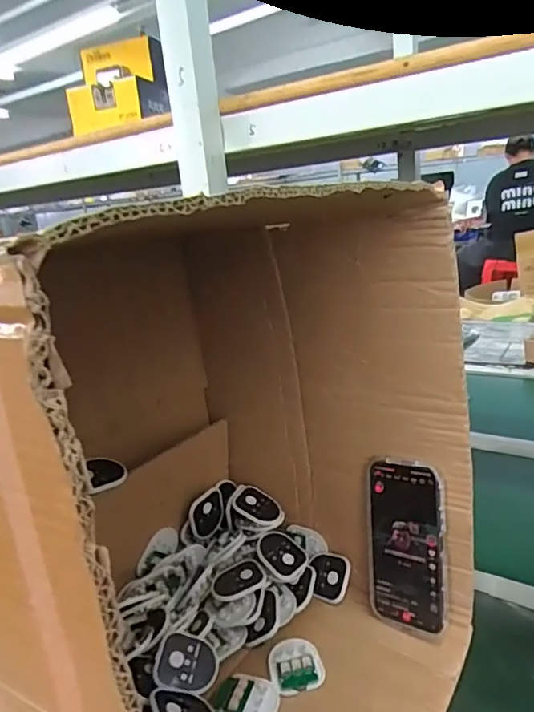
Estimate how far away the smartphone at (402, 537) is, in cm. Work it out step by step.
Edge pixels: (405, 462), (408, 629)
Physical span across the view ≈ 16.8 cm
Apparent span = sqrt((408 - 405)^2 + (629 - 462)^2) = 167 px
Focal length ≈ 520 px
Distance = focal length * physical span / apparent span = 520 * 16.8 / 167 = 52.3 cm
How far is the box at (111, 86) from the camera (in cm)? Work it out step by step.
Edge pixels: (65, 96), (165, 74)
Physical span across the view ≈ 15.4 cm
Apparent span = sqrt((165 - 65)^2 + (96 - 74)^2) = 102 px
Distance = focal length * physical span / apparent span = 520 * 15.4 / 102 = 78.5 cm
